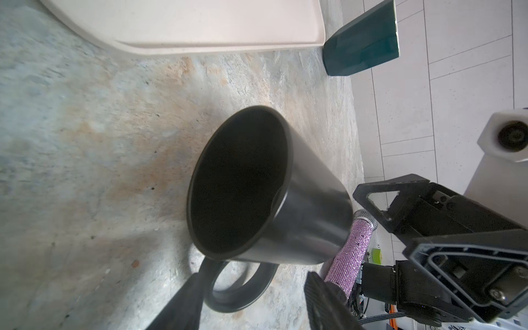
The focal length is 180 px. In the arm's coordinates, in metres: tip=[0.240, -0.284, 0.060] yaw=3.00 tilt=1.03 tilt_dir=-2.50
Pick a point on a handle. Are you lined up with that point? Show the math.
Handle: pixel (242, 291)
Where the gripper would land if lowered vertically: (210, 263)
Offset right in the image ≈ 0.033 m
Offset up in the image ≈ -0.027 m
Image right, in the arm's axes = (cos(yaw), sin(yaw)) = (cos(3.00), sin(3.00)) = (-0.990, 0.141)
Image up, in the arm's axes = (-sin(yaw), cos(yaw)) = (-0.141, -0.990)
Move = offset right * image right + offset up * image up = 0.033 * (-0.990, 0.141) + (-0.027) * (-0.141, -0.990) = (-0.029, 0.031) m
Target = tip + move = (0.240, -0.284) + (-0.029, 0.031) = (0.211, -0.253) m
Length of the move = sqrt((-0.029)^2 + 0.031^2) = 0.042 m
Lined up (within 0.02 m)? 0.042 >= 0.02, so no
